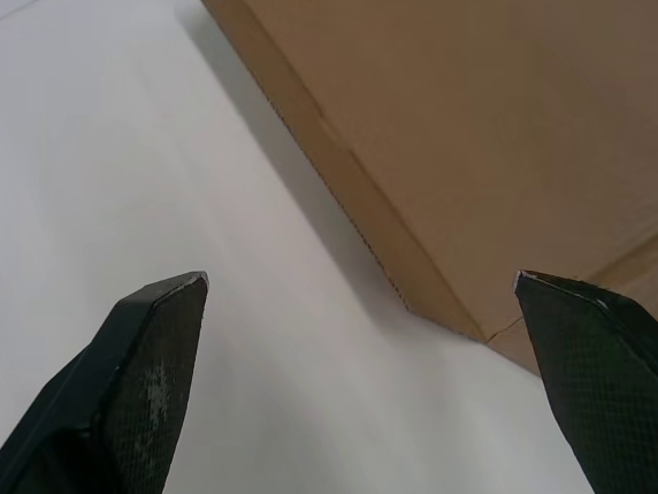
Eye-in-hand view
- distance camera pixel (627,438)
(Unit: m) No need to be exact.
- 0.07 meters or so.
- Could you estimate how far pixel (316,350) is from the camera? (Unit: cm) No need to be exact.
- About 19 centimeters from the camera.
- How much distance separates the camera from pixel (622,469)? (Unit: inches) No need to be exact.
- 3 inches, roughly.
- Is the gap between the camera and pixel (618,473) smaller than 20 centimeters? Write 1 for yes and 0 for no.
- 1
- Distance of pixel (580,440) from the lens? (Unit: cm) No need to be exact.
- 8 centimeters or so.
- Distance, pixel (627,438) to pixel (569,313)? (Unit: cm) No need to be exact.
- Straight line: 2 centimeters.
